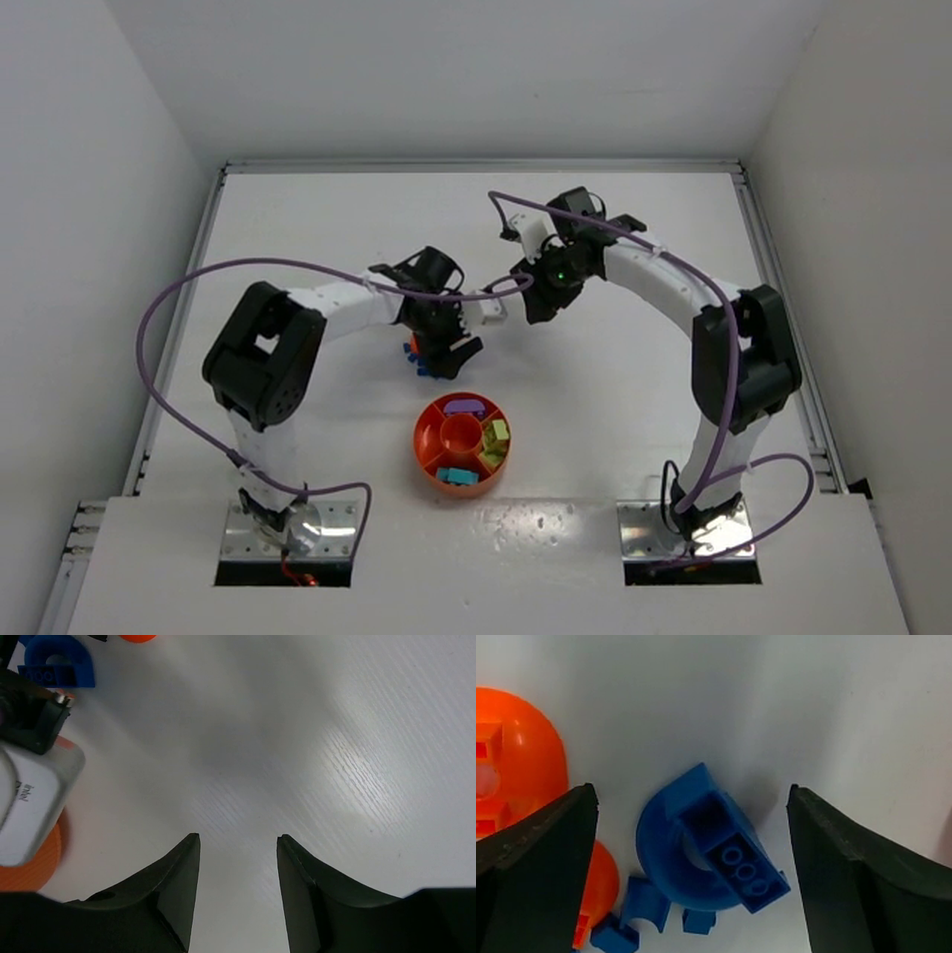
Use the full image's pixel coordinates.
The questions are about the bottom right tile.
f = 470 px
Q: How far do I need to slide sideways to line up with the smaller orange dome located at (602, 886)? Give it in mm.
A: 32 millimetres left
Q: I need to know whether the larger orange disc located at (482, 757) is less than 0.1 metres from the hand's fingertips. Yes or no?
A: Yes
